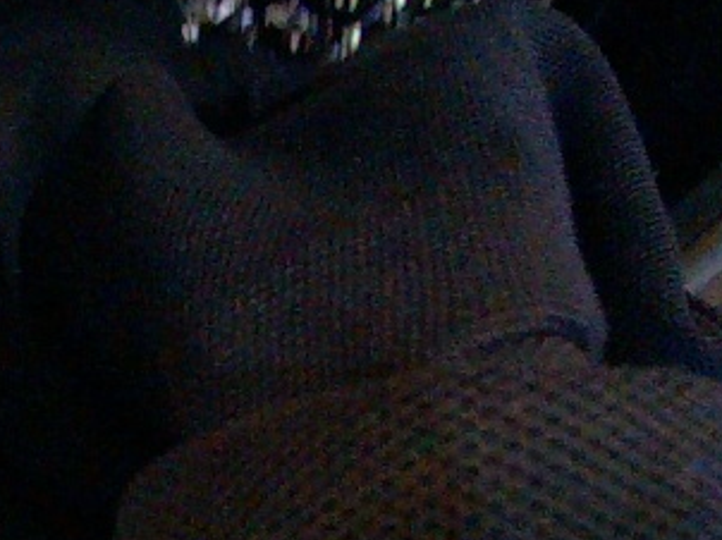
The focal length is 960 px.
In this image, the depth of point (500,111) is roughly 7.9cm.
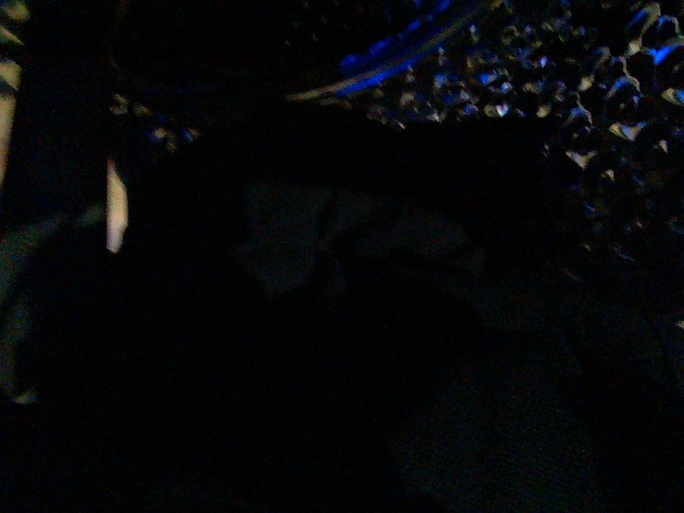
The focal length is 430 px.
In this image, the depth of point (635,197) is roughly 27.0cm.
